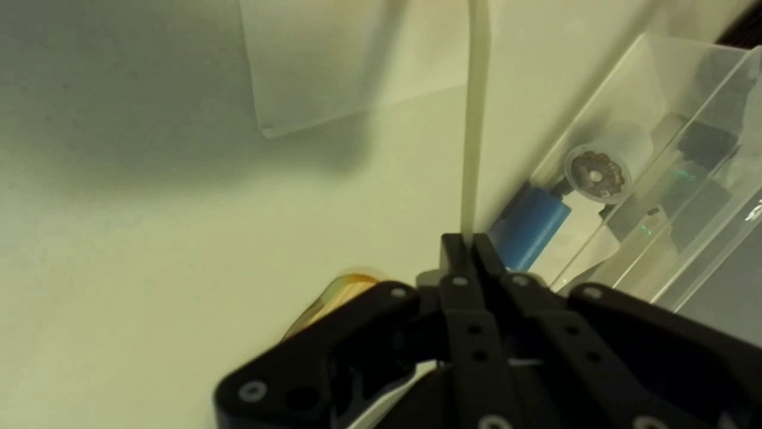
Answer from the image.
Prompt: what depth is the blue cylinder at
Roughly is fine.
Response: About 320 millimetres

